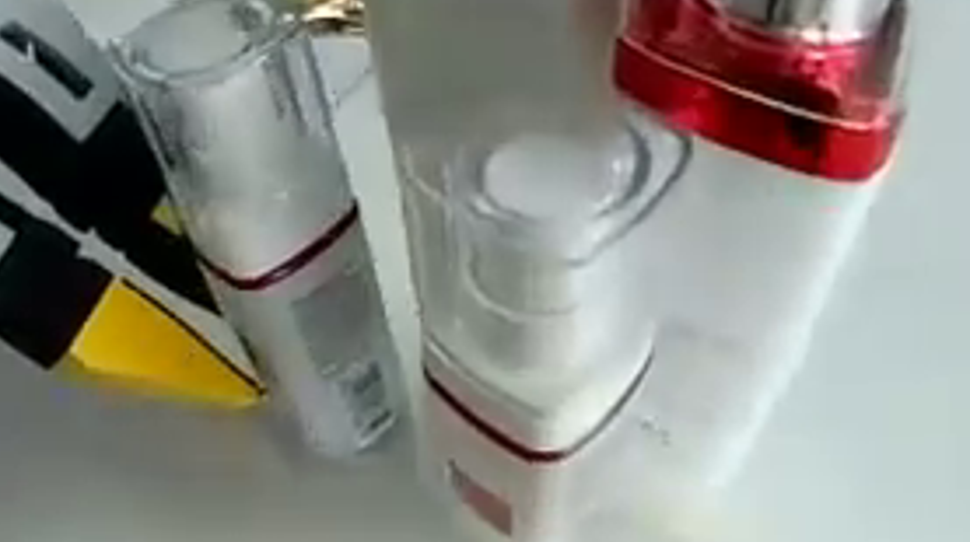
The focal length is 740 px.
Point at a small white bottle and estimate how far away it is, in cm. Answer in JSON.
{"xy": [222, 71], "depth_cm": 10.4}
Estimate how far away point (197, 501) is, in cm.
18.4
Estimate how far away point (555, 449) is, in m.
0.10
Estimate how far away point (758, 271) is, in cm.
9.0
